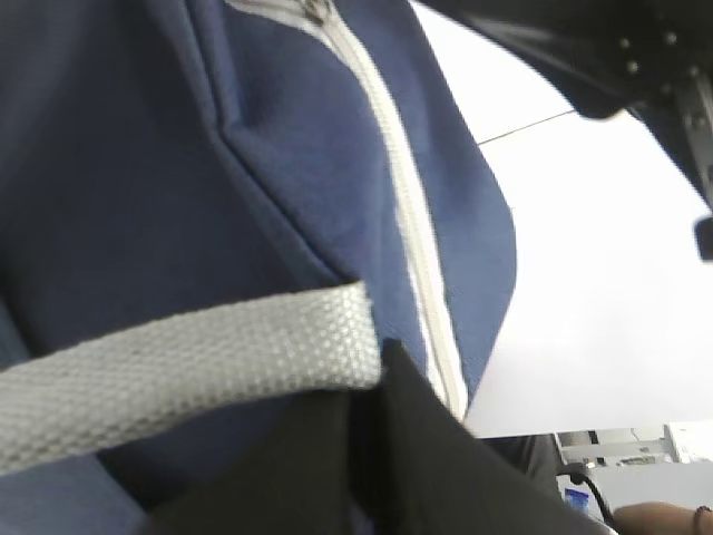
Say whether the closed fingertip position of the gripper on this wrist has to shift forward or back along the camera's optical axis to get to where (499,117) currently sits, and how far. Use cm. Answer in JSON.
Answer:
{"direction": "forward", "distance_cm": 49.7}

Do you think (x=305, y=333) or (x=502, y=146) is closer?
(x=305, y=333)

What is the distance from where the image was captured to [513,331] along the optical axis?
707 mm

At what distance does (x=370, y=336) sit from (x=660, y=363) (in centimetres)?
67.2

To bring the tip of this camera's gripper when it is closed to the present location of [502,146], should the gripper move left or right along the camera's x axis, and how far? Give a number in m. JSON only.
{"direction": "right", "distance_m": 0.164}

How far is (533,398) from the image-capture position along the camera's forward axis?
2.408 ft

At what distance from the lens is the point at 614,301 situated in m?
0.65

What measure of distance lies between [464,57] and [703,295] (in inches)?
14.62

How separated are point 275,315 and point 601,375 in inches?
27.28

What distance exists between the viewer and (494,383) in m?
0.74

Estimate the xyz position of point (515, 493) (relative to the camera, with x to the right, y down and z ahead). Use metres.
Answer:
(0.018, 0.028, 0.064)

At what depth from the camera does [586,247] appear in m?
0.64

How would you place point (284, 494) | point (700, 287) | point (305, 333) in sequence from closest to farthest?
1. point (284, 494)
2. point (305, 333)
3. point (700, 287)

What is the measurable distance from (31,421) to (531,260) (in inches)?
24.96

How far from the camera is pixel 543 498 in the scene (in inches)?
2.48

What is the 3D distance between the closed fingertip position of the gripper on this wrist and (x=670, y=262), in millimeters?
597

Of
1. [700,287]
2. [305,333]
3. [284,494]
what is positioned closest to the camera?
[284,494]

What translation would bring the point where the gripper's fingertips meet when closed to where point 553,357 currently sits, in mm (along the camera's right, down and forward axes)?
(248, 106, 582)

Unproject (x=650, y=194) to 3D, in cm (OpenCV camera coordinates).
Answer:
(31.4, -5.9, 59.1)

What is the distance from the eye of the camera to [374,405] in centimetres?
9.5

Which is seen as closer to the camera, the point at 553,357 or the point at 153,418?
the point at 153,418

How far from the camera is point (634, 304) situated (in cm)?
64.1

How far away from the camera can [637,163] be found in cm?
58.4

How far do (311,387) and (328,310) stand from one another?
0.01 m

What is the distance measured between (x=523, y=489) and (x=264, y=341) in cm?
4.5

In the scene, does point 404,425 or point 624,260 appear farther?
point 624,260

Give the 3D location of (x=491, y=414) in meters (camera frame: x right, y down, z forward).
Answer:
(0.187, 0.228, 0.763)
